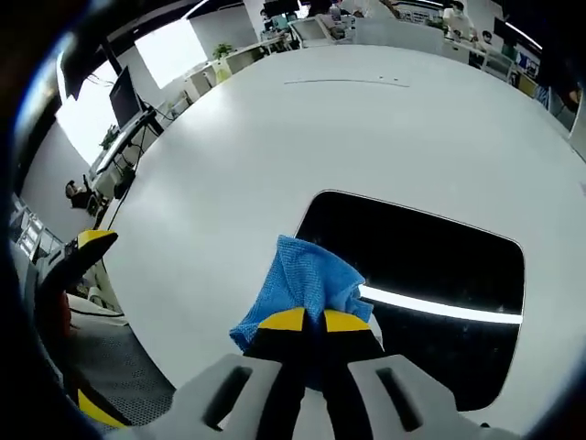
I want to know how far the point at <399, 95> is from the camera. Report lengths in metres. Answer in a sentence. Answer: The estimated depth of the point at <399, 95> from the camera is 0.273 m.
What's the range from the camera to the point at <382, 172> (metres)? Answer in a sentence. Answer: The z-distance from the camera to the point at <382, 172> is 0.189 m.
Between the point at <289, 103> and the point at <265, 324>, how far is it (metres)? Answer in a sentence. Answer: Between the point at <265, 324> and the point at <289, 103>, the distance is 0.372 m.
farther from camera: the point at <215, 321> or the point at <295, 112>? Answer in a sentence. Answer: For the point at <215, 321> versus the point at <295, 112>, the deeper object is the point at <295, 112>.
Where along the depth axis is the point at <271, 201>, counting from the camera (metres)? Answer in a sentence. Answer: Looking through the camera, the point at <271, 201> is about 0.203 m away.
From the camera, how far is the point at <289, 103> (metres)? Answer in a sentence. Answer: The camera's distance to the point at <289, 103> comes out to 0.324 m.
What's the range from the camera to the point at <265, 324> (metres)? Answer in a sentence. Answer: The z-distance from the camera to the point at <265, 324> is 0.086 m.
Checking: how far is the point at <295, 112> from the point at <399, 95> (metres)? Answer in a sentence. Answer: distance from the point at <295, 112> to the point at <399, 95> is roughly 0.204 m
